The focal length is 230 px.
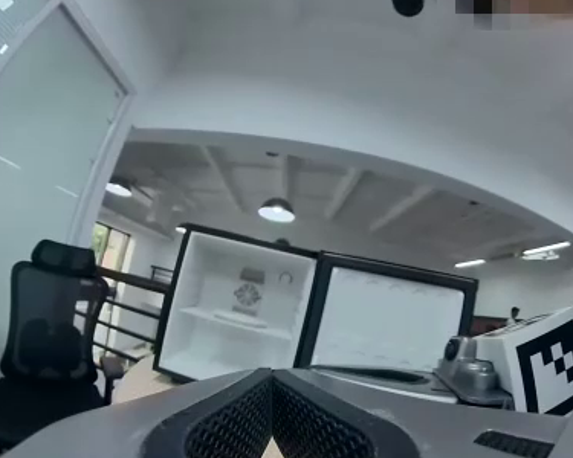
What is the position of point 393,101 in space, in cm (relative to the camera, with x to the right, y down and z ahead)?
(86.9, -104.0, 171.1)

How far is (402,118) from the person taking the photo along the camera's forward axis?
1668 mm

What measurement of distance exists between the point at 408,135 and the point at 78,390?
8.296 ft

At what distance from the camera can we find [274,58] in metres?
1.873

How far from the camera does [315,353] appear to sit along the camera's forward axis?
518 millimetres

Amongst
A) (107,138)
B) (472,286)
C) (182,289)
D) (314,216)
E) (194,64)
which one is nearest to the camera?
(472,286)

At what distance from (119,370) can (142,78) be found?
2165mm

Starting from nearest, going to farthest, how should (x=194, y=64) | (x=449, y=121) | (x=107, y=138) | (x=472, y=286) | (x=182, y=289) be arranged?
(x=472, y=286)
(x=182, y=289)
(x=107, y=138)
(x=449, y=121)
(x=194, y=64)

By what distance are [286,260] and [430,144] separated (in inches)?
63.68

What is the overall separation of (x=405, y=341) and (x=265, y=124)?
162.9 centimetres

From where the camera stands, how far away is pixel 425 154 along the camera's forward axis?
1586 millimetres

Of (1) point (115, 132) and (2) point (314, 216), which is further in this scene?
(2) point (314, 216)

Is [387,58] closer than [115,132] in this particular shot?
No

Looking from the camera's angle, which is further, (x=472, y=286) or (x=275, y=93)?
(x=275, y=93)

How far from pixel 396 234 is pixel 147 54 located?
433.6 cm

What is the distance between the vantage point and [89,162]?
1.301m

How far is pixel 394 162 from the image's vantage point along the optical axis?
62.24 inches

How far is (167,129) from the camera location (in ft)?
5.507

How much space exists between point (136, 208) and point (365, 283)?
4582 mm

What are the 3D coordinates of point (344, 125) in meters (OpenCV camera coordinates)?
(0.431, -0.763, 1.646)

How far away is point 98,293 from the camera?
97.6 cm

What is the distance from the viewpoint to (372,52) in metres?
1.871

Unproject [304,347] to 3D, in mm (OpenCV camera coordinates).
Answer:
(50, 293, 528)
